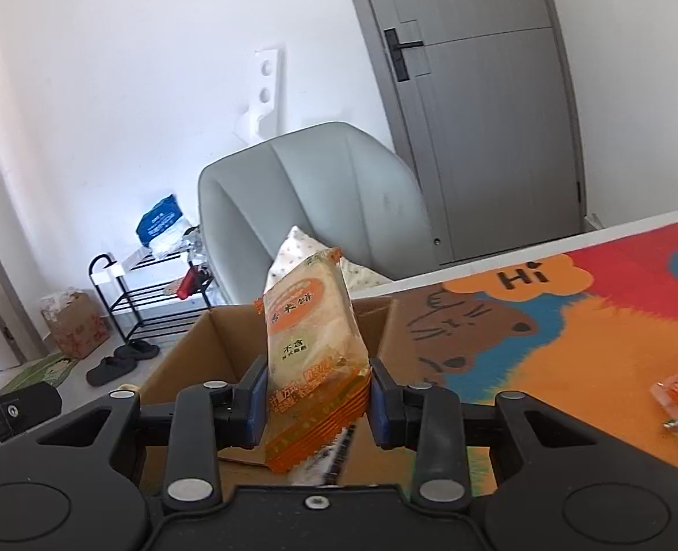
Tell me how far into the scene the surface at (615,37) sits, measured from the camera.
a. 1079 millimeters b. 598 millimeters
a

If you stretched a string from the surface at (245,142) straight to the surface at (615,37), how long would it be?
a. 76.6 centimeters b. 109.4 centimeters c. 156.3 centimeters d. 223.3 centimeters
c

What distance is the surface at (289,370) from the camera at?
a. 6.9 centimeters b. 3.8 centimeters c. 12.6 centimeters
c

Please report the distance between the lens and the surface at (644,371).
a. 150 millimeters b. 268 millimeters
b

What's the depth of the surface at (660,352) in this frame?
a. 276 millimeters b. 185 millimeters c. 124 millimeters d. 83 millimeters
a

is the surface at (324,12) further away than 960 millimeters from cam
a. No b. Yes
b

